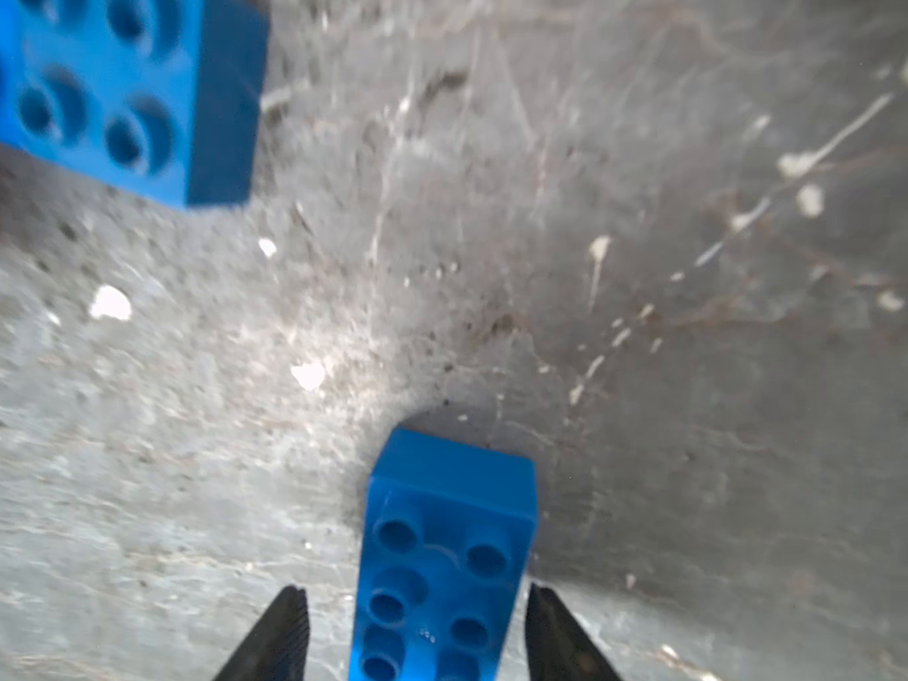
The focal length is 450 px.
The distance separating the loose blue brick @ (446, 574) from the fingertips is 0.7 in.
